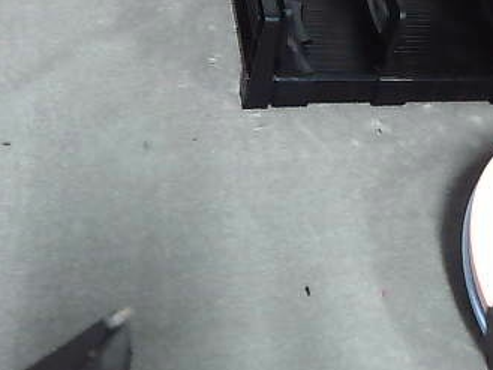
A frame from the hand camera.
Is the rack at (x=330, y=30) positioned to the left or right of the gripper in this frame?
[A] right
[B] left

[A] right

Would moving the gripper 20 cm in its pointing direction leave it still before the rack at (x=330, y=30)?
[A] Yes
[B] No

[A] Yes

